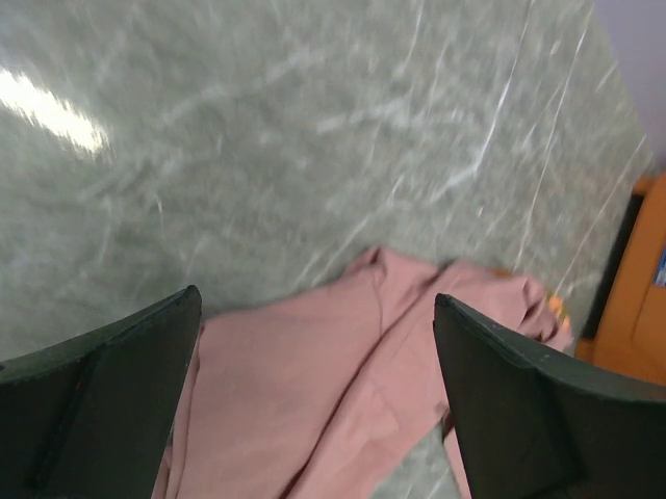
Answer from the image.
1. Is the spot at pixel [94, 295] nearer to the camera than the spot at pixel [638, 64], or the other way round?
The spot at pixel [94, 295].
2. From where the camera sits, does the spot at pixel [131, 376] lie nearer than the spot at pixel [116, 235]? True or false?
True.
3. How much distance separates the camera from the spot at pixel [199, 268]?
Approx. 244 millimetres.
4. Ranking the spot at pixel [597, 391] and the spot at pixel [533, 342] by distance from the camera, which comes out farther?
The spot at pixel [533, 342].
